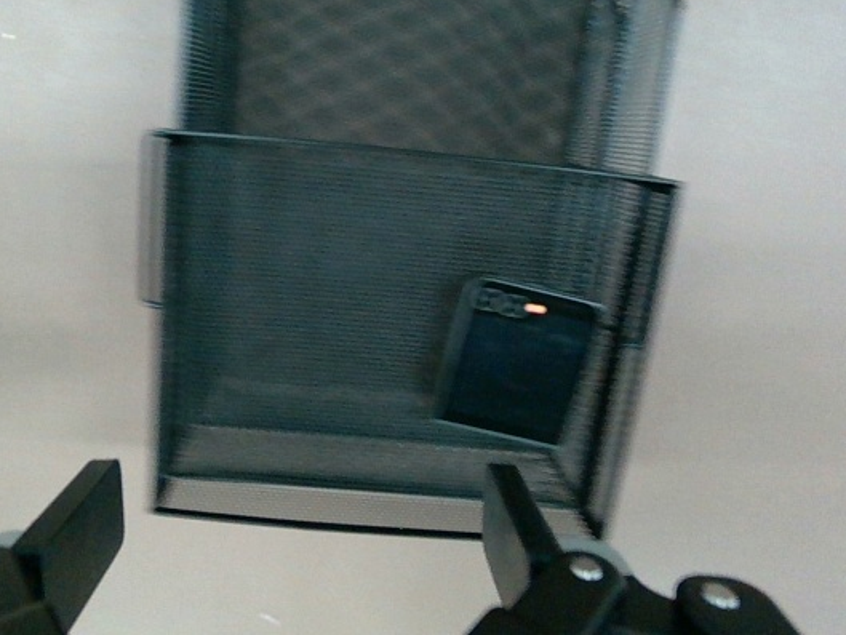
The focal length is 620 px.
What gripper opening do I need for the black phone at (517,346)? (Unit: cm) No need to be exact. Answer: 7 cm
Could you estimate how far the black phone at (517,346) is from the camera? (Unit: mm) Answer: 319 mm
